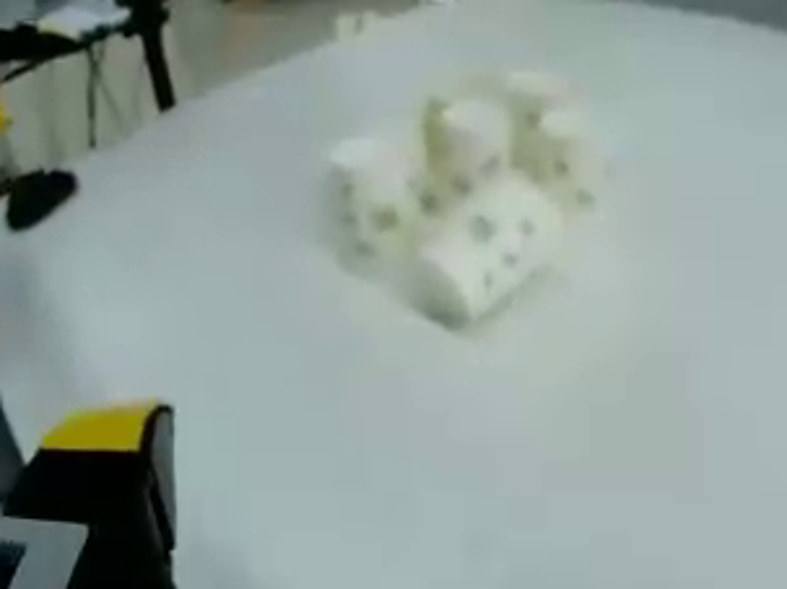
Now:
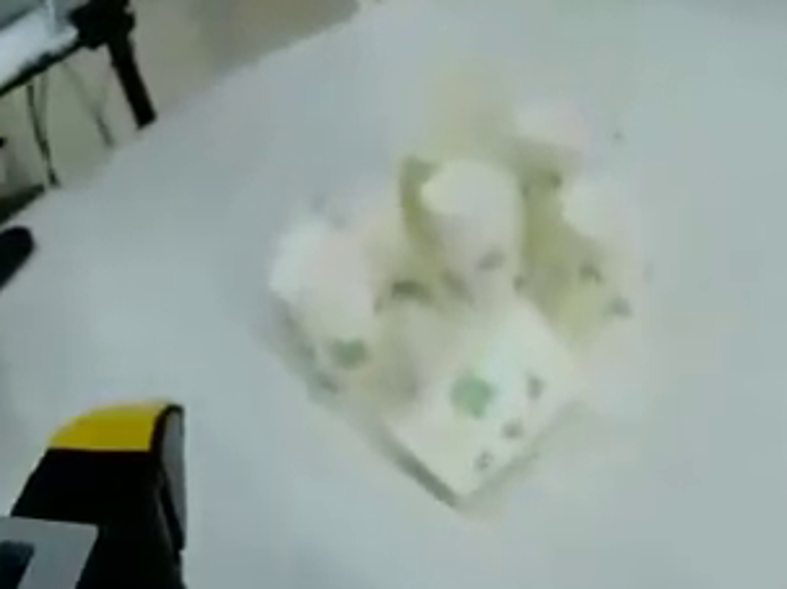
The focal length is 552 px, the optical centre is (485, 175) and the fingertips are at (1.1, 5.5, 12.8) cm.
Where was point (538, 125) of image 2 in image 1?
[530, 85]
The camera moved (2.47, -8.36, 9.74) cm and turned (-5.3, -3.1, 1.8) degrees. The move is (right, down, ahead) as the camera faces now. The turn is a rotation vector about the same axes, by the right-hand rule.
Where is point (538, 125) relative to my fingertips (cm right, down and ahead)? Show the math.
Match in image 1: (530, 85)
Lens distortion: small
Without the rotation = (530, 85) rotated by (5.3, 3.1, -1.8) degrees = (558, 29)
Shift in y = 29 - 125 = -96 px
Pixels from centre = 29 - 175 = -146 px
Depth = (focal length * move down - pixels from centre * move ahead) / shift = (552 * (-8.36) - (-146) * 9.74) / (-96) = (-4614.72 - (-1422.04)) / (-96) = -3192.68 / (-96) = 33.3 cm
Right of the camera = (x - centre x) * depth / focal length = (538 - 485) * 33.3 / 552 = 3.2 cm
Down from the camera = (y - centre y) * depth / focal length = (125 - 175) * 33.3 / 552 = -3.0 cm
From the fingertips = (right, down, depth) - fingertips = (3.2, -3.0, 33.3) - (1.1, 5.5, 12.8) = (2.1, -8.5, 20.5) cm
Between the fingers? no
